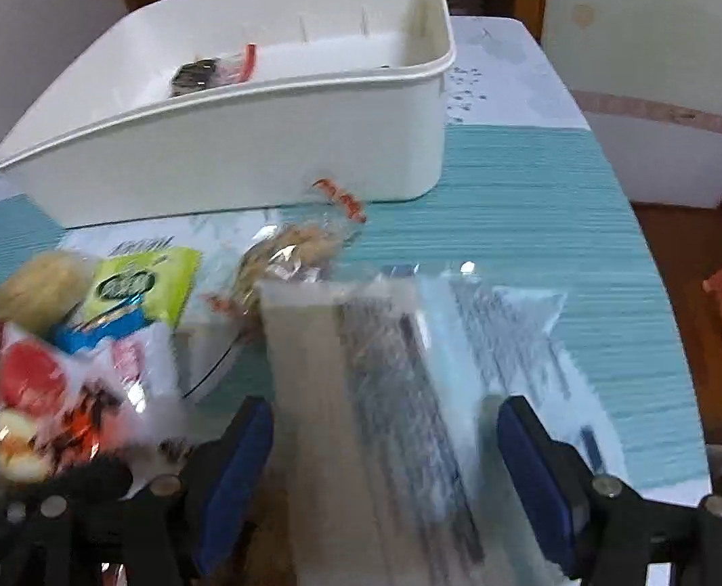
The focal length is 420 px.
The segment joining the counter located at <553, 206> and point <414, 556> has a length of 7.4 inches.
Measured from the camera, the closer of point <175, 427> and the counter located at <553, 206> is point <175, 427>.
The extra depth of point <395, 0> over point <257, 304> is 5.2 inches.
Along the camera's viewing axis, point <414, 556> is 3.6 inches out.
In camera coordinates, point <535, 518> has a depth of 2.8 inches.
